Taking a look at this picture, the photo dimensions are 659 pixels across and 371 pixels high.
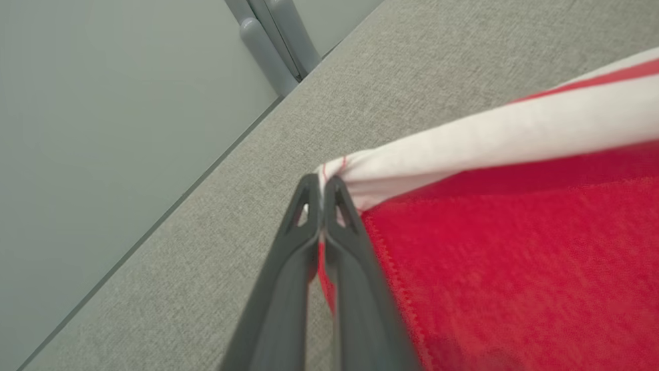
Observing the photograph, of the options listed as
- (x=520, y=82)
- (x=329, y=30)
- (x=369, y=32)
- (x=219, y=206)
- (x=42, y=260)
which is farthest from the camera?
(x=329, y=30)

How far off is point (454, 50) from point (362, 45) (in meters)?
0.06

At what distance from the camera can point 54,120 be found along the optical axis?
37.6 cm

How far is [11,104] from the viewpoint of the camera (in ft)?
1.10

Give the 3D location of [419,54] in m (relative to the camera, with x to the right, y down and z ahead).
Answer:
(0.051, -0.075, 0.185)

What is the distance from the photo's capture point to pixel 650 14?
151 millimetres

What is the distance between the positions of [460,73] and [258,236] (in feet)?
0.43

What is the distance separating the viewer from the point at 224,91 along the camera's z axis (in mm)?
525

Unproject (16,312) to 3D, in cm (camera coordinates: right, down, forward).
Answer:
(-48.4, 19.8, 46.6)

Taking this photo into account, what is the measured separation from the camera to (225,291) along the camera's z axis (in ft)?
0.48

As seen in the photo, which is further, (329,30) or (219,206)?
(329,30)

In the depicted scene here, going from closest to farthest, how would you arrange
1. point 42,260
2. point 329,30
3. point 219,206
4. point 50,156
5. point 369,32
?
point 219,206 < point 369,32 < point 50,156 < point 42,260 < point 329,30

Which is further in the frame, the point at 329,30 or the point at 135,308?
the point at 329,30

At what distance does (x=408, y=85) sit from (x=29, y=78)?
423mm

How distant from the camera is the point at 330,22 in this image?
1.973 ft

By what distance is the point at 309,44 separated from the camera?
1.901 ft

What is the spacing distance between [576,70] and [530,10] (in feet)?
0.17

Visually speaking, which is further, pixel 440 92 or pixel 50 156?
pixel 50 156

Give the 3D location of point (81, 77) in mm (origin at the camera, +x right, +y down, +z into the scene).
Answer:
(-307, -134, 374)

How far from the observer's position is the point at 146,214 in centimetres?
53.9

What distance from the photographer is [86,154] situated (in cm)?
42.6

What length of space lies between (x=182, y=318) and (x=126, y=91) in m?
0.39

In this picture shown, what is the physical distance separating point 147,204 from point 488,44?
0.55m
